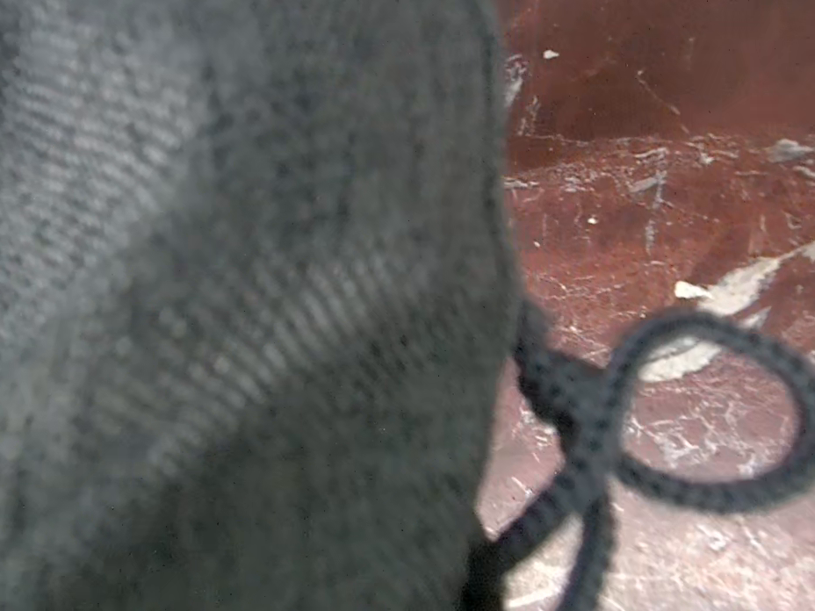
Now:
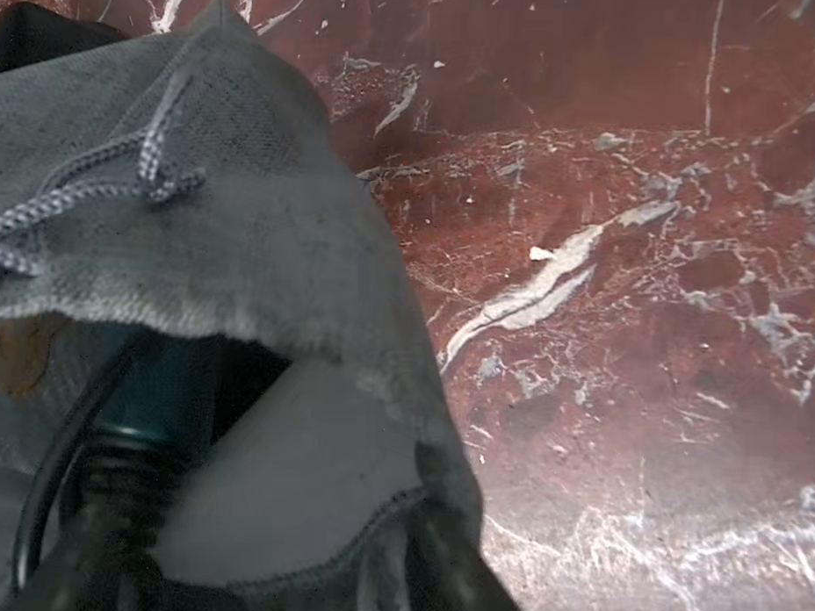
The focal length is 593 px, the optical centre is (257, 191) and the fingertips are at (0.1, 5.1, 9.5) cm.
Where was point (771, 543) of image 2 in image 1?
out of view
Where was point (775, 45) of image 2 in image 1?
out of view
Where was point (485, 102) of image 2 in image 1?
[612, 100]
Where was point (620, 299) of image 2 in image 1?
[805, 354]
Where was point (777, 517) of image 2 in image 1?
out of view
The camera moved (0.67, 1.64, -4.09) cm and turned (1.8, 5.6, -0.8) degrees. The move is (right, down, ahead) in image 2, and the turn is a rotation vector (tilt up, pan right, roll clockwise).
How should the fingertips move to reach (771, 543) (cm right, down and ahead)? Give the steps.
In image 1: out of view, so can't triangulate
Estimated depth ≈ 22.1 cm
Right of the camera ≈ 19.2 cm
Down from the camera ≈ 12.3 cm
From the fingertips = (right, down, depth) − fingertips = (19.2, 12.3, 22.1) − (0.1, 5.1, 9.5) = (19.1, 7.2, 12.6) cm
Would closing now pinch that exact spot? no
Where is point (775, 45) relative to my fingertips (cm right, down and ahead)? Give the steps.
In image 1: out of view, so can't triangulate
Estimated depth ≈ 22.8 cm
Right of the camera ≈ 20.0 cm
Down from the camera ≈ -5.3 cm
From the fingertips = (right, down, depth) − fingertips = (20.0, -5.3, 22.8) − (0.1, 5.1, 9.5) = (19.9, -10.4, 13.3) cm
Would closing now pinch that exact spot? no
